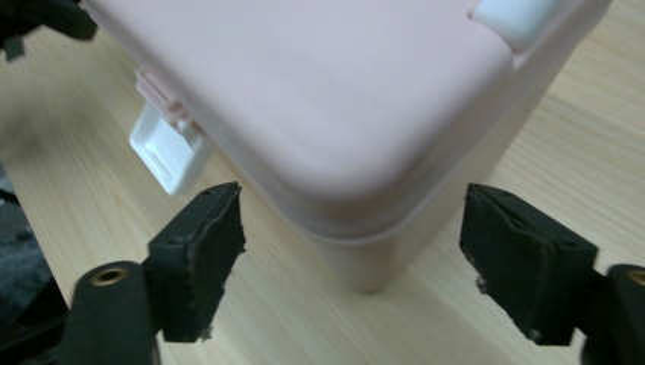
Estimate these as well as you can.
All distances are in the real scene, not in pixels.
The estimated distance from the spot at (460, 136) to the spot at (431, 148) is 1.7 cm.
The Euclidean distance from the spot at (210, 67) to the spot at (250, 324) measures 16.6 cm.
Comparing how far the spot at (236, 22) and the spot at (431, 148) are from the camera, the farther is the spot at (236, 22).
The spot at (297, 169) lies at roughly 9.0 cm from the camera.
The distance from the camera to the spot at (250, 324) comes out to 21.3 cm.
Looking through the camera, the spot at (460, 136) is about 10.1 cm away.
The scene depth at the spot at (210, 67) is 11.1 cm.
